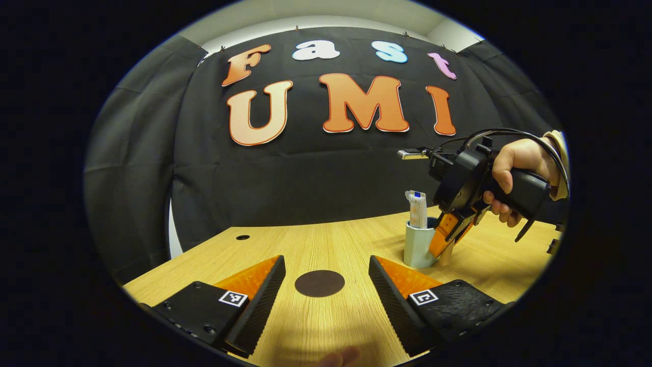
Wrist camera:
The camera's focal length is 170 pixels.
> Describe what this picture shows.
A fisheye view shows gripper jaws over a wooden table, with a hand holding another black gripper near a pale cup and large letters on a dark curtain behind.
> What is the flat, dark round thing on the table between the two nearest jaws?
It is a dark brown disc or circular patch on the tabletop.
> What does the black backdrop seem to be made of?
Fabric, like a curtain
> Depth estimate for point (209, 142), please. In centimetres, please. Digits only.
58.1
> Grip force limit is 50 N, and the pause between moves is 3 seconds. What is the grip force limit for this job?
The grip force limit is 50 N.
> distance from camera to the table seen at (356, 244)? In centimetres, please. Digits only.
41.8
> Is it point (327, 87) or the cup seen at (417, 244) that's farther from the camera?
point (327, 87)
